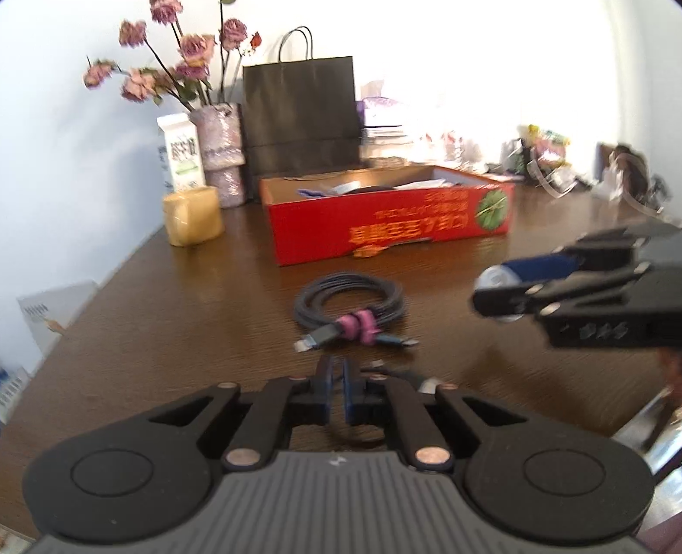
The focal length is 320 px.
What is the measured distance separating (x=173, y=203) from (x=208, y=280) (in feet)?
0.59

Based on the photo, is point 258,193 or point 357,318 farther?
point 258,193

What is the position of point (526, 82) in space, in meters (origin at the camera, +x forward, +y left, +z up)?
(0.802, -0.619, 0.653)

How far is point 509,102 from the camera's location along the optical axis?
2.706ft

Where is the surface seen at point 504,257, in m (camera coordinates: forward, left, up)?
(0.345, -0.191, 0.023)

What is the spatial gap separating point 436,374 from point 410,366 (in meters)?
0.02

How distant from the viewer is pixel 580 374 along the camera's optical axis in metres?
0.17

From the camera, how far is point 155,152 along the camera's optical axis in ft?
2.29

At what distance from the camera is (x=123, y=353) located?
0.22 metres

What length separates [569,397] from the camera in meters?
0.15

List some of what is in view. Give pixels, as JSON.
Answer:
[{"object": "puck", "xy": [497, 282]}]

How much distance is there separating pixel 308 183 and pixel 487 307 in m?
0.43

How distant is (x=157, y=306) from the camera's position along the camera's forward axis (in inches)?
11.65

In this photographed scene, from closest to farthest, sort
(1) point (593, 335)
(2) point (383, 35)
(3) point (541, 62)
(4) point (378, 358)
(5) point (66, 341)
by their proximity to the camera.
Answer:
(1) point (593, 335) < (4) point (378, 358) < (5) point (66, 341) < (2) point (383, 35) < (3) point (541, 62)

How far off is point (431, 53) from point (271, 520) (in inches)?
39.27

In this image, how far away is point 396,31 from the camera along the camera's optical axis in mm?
688

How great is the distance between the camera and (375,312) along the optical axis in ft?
0.76

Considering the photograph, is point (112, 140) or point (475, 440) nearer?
point (475, 440)
